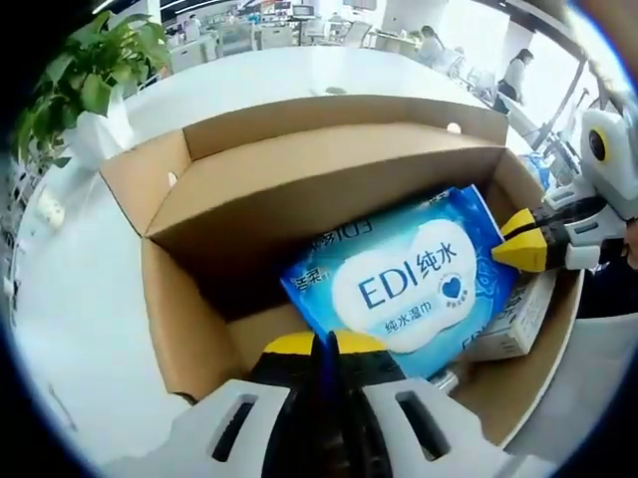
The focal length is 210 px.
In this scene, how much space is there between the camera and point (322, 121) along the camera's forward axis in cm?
21.7

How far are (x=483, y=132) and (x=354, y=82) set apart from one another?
332 millimetres

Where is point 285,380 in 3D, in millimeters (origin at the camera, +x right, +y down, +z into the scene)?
(-15, 52, 62)

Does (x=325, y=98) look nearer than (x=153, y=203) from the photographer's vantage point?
No

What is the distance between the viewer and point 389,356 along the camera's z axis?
76 millimetres

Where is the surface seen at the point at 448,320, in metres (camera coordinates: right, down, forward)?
(0.080, 0.055, 0.114)

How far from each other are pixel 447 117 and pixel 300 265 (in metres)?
0.246

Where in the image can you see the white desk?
(80,299)

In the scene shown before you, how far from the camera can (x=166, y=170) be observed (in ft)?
0.363

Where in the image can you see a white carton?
(518, 319)

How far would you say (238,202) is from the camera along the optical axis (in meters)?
0.080

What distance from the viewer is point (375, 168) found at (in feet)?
0.328

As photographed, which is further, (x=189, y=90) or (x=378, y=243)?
(x=189, y=90)

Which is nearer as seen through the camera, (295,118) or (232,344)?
(232,344)

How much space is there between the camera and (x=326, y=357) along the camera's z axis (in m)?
0.099

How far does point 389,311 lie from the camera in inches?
4.53

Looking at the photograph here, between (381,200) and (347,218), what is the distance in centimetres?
2.4

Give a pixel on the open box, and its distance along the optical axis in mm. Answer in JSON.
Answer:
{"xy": [209, 214], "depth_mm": 77}

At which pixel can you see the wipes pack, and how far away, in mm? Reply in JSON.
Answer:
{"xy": [414, 284], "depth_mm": 121}

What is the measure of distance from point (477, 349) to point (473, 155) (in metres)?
0.152

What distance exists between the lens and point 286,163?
107 mm
